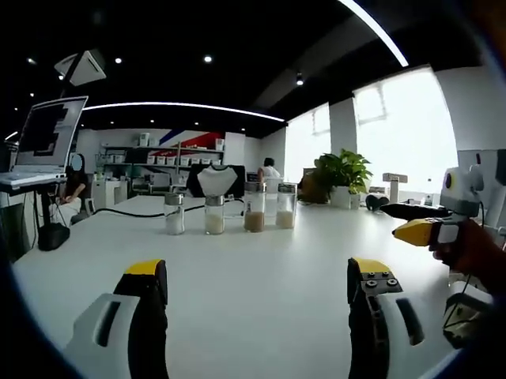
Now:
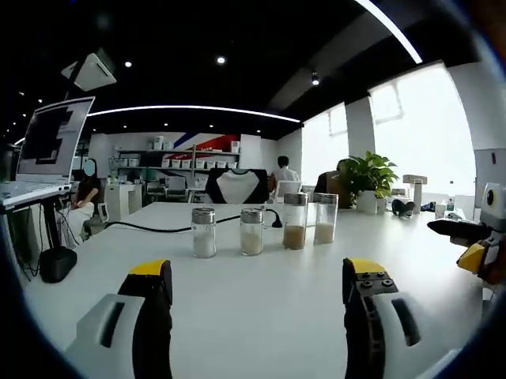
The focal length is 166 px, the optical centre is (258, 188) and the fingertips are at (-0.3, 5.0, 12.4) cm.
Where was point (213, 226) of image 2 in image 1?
[181, 207]
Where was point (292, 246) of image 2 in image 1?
[252, 229]
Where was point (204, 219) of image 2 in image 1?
[174, 201]
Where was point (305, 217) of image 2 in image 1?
[264, 203]
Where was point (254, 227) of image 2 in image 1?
[217, 210]
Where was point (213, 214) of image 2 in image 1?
[181, 196]
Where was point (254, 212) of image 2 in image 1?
[217, 196]
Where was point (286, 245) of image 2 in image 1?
[247, 227]
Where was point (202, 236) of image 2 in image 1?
[172, 216]
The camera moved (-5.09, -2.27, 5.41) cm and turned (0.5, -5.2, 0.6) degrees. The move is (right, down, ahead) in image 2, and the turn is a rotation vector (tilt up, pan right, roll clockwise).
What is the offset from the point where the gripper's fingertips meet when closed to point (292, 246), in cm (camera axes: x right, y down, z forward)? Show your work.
Match in image 1: (252, 229)
Lens distortion: too large to triangulate
Depth by eye ≈ 33.7 cm
Right of the camera ≈ 7.4 cm
Down from the camera ≈ 12.5 cm
From the fingertips = (right, down, depth) - fingertips = (7.4, 12.5, 33.7) - (-0.3, 5.0, 12.4) = (7.7, 7.5, 21.3) cm
Would closing now pinch that exact spot? no
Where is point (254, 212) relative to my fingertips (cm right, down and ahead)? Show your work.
Match in image 1: (217, 196)
Lens distortion: too large to triangulate
Depth by eye ≈ 30.6 cm
Right of the camera = (x - centre x) × depth / focal length = (254 - 258) × 30.6 / 166 = -0.7 cm
Down from the camera = (y - centre y) × depth / focal length = (212 - 188) × 30.6 / 166 = 4.4 cm
From the fingertips = (right, down, depth) - fingertips = (-0.7, 4.4, 30.6) - (-0.3, 5.0, 12.4) = (-0.4, -0.6, 18.2) cm
Would closing now pinch that exact spot? no
